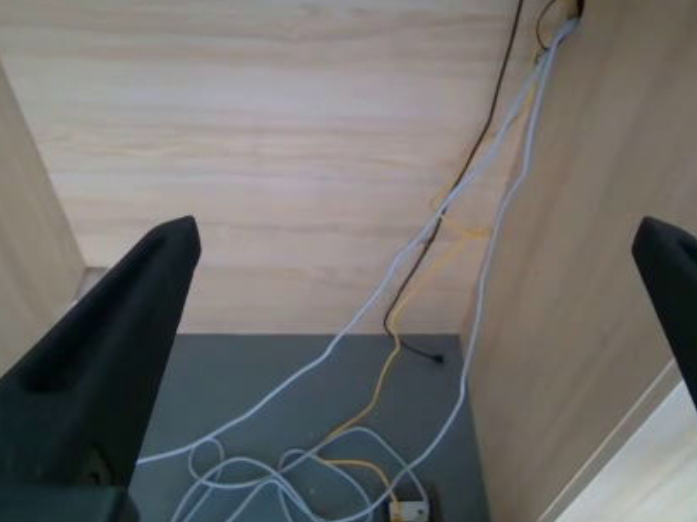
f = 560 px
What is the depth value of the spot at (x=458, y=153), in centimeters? 89.1 centimeters
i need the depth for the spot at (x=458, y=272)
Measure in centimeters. 108.6 centimeters
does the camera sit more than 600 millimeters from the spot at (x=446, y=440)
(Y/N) Y
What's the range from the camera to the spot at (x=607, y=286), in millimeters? 619 millimeters
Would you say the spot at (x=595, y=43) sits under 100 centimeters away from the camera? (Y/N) Y
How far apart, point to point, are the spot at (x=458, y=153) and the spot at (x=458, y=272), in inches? 11.0 inches
